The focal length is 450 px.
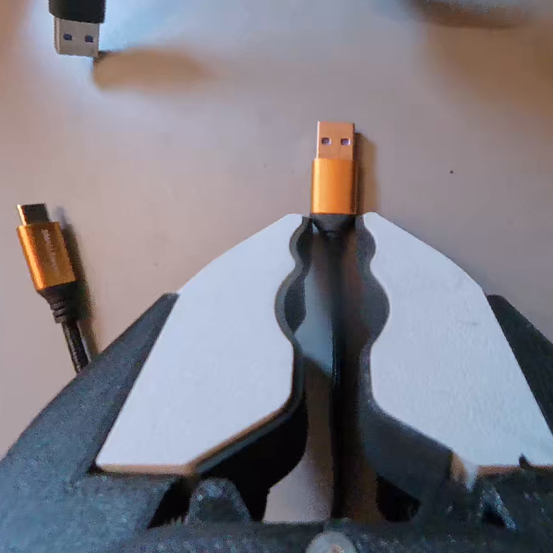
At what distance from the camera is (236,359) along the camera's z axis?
0.269 feet

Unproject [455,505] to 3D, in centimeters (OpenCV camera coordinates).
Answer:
(2.4, 2.9, 5.7)

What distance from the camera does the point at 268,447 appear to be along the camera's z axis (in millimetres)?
72

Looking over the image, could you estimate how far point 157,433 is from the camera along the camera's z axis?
72 mm

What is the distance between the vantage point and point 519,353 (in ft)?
0.25

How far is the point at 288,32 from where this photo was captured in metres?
0.15

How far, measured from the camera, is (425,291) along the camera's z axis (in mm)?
93

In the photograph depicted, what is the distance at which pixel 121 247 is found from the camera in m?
0.16

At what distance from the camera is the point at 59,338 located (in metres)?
0.16

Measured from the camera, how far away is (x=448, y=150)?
139 millimetres
